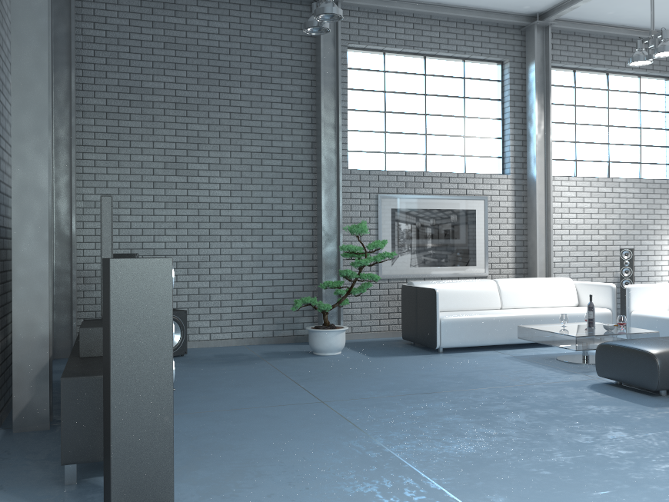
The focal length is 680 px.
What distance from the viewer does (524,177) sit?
877 centimetres

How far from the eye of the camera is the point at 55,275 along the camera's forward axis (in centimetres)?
684

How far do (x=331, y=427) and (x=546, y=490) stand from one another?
146cm

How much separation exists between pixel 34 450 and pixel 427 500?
217 centimetres

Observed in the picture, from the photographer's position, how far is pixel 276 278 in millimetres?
7755

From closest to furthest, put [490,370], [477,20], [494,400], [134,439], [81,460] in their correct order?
[134,439] → [81,460] → [494,400] → [490,370] → [477,20]

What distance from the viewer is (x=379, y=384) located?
5.37 meters

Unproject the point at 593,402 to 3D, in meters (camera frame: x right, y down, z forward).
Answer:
(1.79, 1.04, 4.68)

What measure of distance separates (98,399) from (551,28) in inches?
299

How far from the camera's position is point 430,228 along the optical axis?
8335 mm

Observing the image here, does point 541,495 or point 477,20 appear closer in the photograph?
point 541,495

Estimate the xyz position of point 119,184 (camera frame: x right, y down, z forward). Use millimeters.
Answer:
(-2269, -699, 7233)

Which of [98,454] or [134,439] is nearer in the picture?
[134,439]

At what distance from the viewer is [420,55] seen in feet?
27.8

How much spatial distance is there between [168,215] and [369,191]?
7.68 ft

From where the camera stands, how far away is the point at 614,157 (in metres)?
9.44

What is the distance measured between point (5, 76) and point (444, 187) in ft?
17.2

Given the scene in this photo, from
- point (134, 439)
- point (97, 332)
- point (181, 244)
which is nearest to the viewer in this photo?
point (134, 439)

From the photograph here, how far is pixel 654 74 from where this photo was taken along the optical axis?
31.4ft

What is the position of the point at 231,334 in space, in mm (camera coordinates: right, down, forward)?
(-1148, 930, 7600)

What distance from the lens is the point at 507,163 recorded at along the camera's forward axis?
8.75 metres

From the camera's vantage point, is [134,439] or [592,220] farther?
[592,220]

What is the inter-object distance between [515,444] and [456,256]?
487 centimetres
